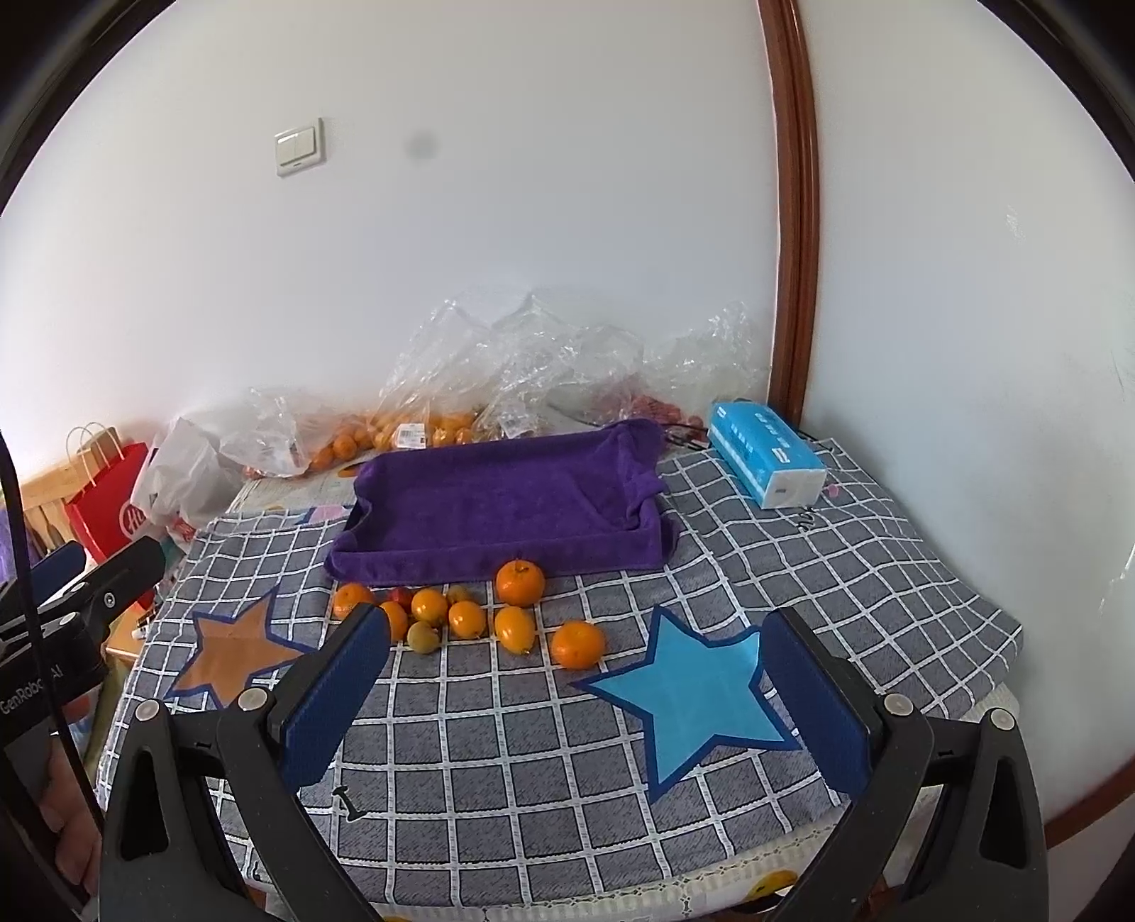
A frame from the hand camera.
To crop this photo so the blue tissue pack is cut out but the oval orange fruit at (577, 645) stays in, which side should be trimmed: left or right?
(A) left (B) right

(B) right

A horizontal line sweeps down the photo from the top edge. Which of the oval orange fruit at (577, 645) or the blue tissue pack does it touch first?
(A) the oval orange fruit (B) the blue tissue pack

(B) the blue tissue pack

Which one would be too big for the other's tight-fitting case, the blue tissue pack or the oval orange fruit at (577, 645)?
(A) the blue tissue pack (B) the oval orange fruit

(A) the blue tissue pack

Compared with the oval orange fruit at (577, 645), which side edge of the frame is the blue tissue pack farther from, left or right?
(A) right (B) left

(B) left

Suppose the picture is drawn on a screen starting at its top row. Which shows up first, the blue star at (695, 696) or the blue tissue pack?
(A) the blue tissue pack (B) the blue star

(A) the blue tissue pack

At the same distance, could all of the oval orange fruit at (577, 645) be captured in a frame sized to just contain the blue tissue pack?
(A) no (B) yes

(B) yes

